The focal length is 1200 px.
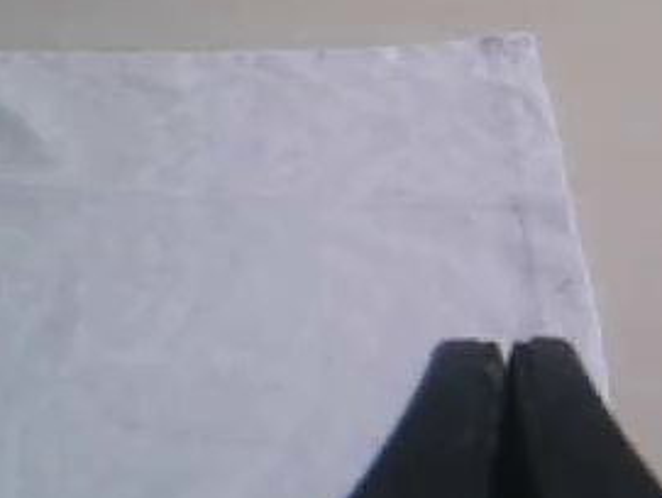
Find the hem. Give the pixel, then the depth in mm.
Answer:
(560, 216), 451 mm

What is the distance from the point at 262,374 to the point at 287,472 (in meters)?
0.042

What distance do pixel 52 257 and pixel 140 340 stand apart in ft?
0.192

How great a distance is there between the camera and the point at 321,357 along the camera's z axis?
15.74 inches

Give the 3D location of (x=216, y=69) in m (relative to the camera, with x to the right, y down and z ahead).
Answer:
(-0.052, -0.081, 0.553)

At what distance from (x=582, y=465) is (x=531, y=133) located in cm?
41.7

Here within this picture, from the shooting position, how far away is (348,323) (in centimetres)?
41.2

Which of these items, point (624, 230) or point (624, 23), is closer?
point (624, 230)

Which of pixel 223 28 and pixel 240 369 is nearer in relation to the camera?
pixel 240 369

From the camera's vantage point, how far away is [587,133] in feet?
1.624

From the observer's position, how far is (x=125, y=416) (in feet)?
1.272

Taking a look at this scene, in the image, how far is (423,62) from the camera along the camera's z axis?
554 mm

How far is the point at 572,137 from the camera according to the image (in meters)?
0.494

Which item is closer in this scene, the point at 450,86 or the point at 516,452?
the point at 516,452

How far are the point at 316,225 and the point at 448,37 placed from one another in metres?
0.163

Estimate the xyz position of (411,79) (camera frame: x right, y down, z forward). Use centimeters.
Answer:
(3.6, -7.6, 54.2)

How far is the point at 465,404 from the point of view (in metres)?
0.102

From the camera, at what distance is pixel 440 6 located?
60.2 centimetres
